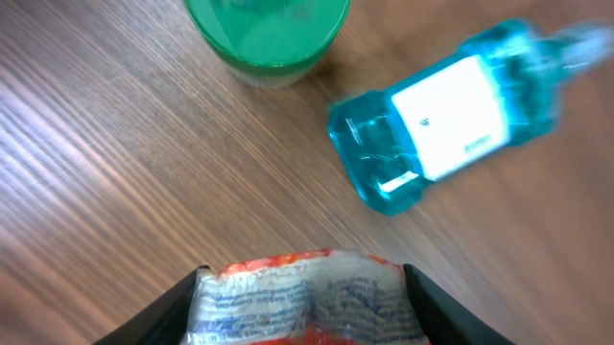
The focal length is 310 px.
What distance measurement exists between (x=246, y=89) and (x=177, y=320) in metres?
0.16

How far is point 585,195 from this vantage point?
0.836 ft

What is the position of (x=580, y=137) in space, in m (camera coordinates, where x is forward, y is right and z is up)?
(0.245, 0.217, 0.028)

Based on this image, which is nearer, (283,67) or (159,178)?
(283,67)

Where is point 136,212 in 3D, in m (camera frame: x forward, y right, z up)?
(0.211, -0.117, -0.027)

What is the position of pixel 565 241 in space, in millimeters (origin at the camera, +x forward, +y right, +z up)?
(260, 218, -58)

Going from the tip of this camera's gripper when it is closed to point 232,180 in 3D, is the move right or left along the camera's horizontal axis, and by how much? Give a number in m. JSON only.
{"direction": "left", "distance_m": 0.051}

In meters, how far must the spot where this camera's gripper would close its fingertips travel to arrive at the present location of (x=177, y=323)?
0.04

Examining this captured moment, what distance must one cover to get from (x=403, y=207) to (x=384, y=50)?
10.9 centimetres

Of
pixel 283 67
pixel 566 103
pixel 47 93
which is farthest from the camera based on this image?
pixel 566 103

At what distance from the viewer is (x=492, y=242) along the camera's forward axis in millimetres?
251

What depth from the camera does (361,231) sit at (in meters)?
0.23

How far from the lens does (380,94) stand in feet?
0.61

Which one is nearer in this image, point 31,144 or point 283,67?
point 283,67

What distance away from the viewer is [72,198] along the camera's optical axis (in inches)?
8.05

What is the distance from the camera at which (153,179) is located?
209 mm

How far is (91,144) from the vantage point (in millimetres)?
200

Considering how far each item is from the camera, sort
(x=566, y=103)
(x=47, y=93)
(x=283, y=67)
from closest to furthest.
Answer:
(x=283, y=67), (x=47, y=93), (x=566, y=103)

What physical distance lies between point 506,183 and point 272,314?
0.783 feet

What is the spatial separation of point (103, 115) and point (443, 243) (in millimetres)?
261

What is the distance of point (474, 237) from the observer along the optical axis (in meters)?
0.25

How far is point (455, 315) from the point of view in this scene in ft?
0.21

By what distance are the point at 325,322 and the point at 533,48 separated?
0.21 m

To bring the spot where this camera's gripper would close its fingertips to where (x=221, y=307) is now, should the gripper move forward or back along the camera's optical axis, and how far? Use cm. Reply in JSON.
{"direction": "back", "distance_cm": 2.1}

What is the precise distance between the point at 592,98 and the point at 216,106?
11.23 inches

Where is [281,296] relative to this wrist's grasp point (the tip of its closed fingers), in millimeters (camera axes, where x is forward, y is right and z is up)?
(-21, -5, 4)

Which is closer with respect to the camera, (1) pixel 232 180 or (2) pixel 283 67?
(2) pixel 283 67
